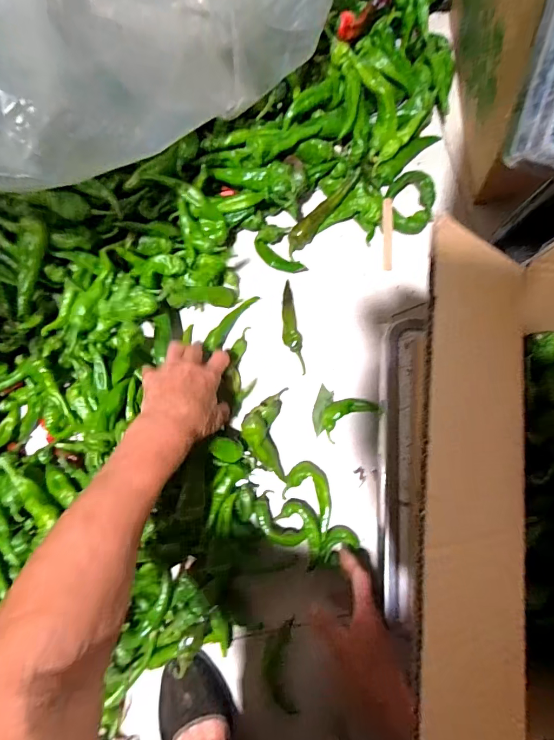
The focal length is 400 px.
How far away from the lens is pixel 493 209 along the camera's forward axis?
519 millimetres

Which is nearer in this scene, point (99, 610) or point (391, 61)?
point (99, 610)

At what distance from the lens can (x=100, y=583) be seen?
0.268m

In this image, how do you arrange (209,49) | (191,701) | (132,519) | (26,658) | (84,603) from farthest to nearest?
(191,701)
(209,49)
(132,519)
(84,603)
(26,658)

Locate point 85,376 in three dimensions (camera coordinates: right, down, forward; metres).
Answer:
(-0.229, 0.007, 0.478)

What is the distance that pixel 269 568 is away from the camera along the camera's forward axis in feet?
1.693

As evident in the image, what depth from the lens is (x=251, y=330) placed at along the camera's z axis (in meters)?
0.543

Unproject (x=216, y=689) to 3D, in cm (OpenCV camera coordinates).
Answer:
(-7.2, 38.2, 47.7)

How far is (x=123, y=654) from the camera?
47.5 centimetres

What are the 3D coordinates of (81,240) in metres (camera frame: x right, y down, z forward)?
(-0.225, -0.149, 0.460)

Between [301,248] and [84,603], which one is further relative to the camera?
[301,248]

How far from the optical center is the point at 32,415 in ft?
1.714

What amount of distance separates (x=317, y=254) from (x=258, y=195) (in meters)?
0.113

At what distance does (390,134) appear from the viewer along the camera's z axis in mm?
526

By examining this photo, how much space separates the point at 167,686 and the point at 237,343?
1.393ft

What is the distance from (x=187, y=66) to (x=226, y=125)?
3.41 inches

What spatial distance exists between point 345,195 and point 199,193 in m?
0.191

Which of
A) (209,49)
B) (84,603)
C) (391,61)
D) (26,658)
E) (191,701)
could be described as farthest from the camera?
(391,61)

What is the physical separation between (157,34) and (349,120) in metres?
0.240

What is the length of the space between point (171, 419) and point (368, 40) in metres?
0.531

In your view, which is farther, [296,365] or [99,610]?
[296,365]

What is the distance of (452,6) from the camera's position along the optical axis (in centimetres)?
55.0

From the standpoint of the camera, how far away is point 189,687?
1.556ft
